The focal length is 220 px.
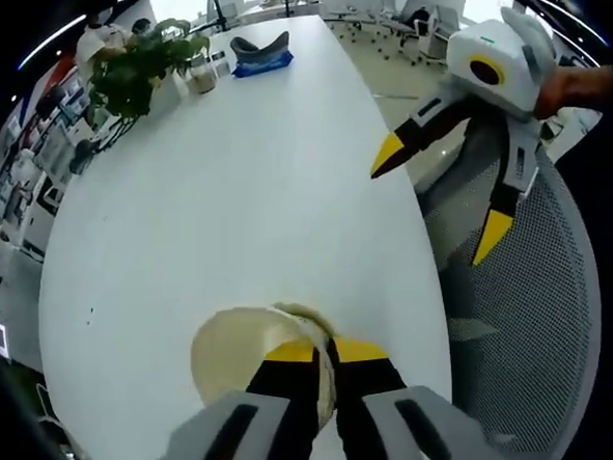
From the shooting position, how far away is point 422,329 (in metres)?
0.208

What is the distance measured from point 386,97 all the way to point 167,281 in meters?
2.076

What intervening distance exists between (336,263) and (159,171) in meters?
0.394

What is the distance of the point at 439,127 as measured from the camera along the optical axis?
0.157 metres

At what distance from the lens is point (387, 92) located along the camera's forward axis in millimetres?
1661

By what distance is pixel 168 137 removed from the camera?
0.419 meters

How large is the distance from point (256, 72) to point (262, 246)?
530 millimetres

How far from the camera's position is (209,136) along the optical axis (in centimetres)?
38.9

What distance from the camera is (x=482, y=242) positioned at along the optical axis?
0.418 feet

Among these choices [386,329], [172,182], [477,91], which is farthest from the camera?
[172,182]

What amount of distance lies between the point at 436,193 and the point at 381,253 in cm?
11.6

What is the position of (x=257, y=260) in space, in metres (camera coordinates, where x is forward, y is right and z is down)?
(0.265, -0.061, 0.037)

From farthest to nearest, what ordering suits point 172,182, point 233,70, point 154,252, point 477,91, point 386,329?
point 233,70, point 172,182, point 154,252, point 386,329, point 477,91

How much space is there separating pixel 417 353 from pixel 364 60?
295.1cm

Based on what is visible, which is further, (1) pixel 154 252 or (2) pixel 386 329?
(1) pixel 154 252

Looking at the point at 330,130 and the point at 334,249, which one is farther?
the point at 330,130

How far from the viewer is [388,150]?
187mm

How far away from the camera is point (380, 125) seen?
352 millimetres

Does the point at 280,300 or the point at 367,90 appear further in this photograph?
the point at 367,90

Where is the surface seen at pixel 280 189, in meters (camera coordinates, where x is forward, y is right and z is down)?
(0.308, -0.037, -0.058)

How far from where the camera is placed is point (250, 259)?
0.267 meters

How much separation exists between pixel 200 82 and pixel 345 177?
537mm

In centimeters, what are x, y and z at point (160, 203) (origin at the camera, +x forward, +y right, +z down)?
(32.9, -26.4, -4.9)
